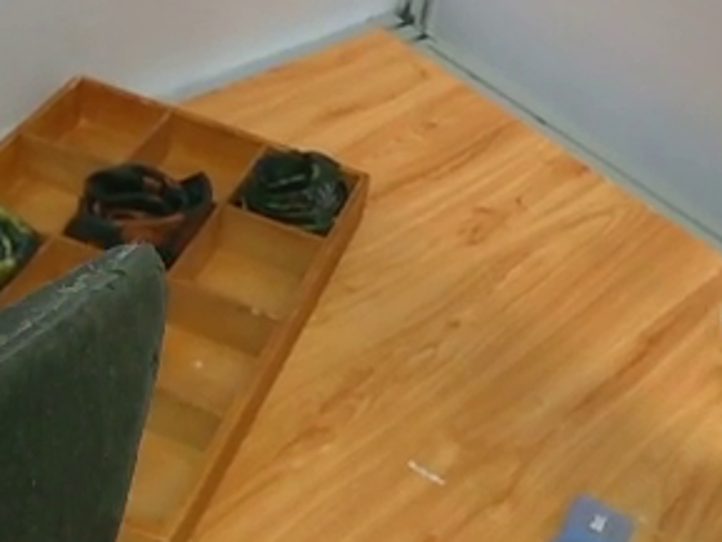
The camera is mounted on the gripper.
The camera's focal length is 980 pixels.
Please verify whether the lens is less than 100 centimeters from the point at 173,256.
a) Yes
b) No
a
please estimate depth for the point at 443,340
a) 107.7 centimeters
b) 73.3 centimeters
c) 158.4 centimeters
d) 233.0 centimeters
b
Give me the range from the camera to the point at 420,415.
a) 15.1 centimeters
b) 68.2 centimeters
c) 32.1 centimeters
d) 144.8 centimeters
b
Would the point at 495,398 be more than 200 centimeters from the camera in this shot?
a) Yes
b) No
b
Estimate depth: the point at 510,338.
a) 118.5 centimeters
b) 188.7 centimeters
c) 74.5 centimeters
c
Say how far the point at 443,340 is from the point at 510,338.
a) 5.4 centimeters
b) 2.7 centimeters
a
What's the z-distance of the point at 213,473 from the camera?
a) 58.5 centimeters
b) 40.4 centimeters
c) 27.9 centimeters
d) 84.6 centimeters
a
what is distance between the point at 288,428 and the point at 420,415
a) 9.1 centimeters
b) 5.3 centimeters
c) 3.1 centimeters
a
